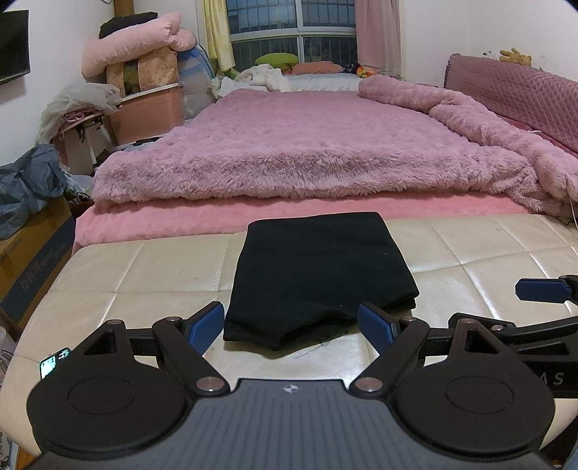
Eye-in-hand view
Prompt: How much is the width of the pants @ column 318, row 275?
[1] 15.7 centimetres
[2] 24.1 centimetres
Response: 2

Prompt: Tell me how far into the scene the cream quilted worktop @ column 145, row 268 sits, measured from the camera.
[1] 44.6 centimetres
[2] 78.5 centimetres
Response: 1

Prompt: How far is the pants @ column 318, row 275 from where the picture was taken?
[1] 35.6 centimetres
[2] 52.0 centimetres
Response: 1

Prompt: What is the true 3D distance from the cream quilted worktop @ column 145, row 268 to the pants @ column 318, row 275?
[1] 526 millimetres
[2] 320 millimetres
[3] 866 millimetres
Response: 2

